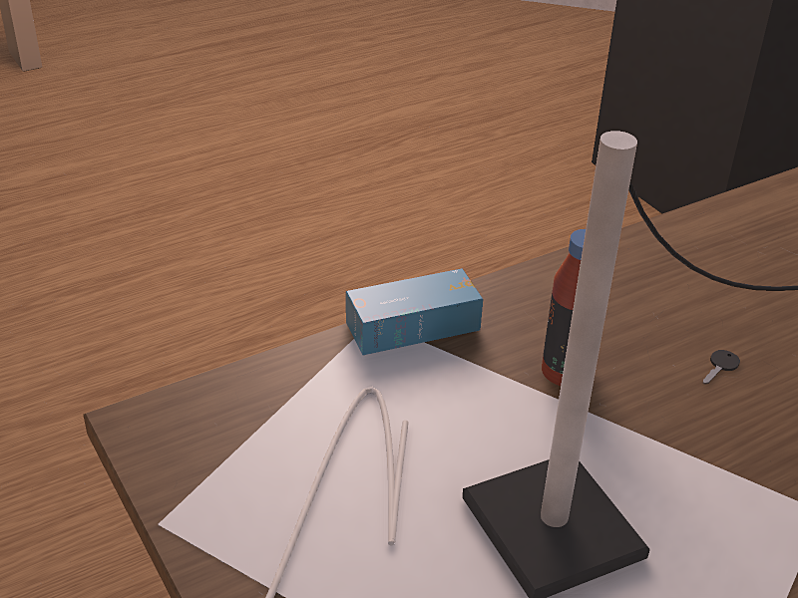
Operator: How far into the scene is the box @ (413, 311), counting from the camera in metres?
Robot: 1.03 m.
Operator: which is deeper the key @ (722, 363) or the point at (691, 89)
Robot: The point at (691, 89).
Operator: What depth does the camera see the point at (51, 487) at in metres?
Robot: 2.06 m.
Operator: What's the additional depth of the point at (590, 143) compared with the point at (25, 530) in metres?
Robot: 1.16 m.
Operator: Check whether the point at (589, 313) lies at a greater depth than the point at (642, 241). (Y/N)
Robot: N.
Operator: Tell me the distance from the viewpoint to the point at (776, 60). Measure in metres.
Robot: 2.45 m.
